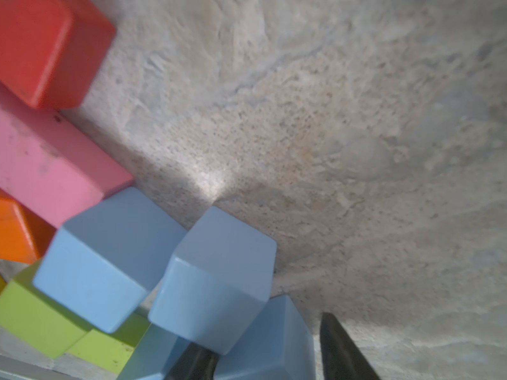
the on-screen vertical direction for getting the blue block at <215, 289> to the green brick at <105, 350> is down
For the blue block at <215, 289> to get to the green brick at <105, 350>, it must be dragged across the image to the left.
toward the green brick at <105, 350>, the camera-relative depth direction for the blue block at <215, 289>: farther
